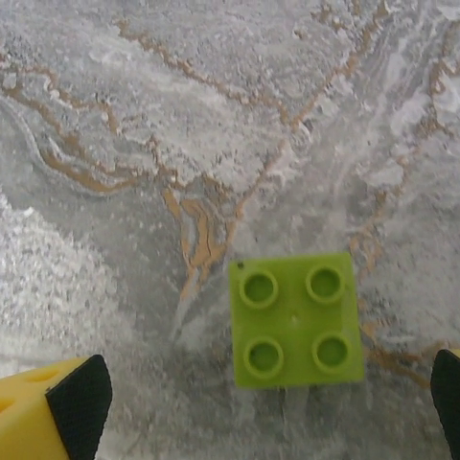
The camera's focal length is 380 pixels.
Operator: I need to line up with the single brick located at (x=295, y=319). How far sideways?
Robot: Right 6 mm
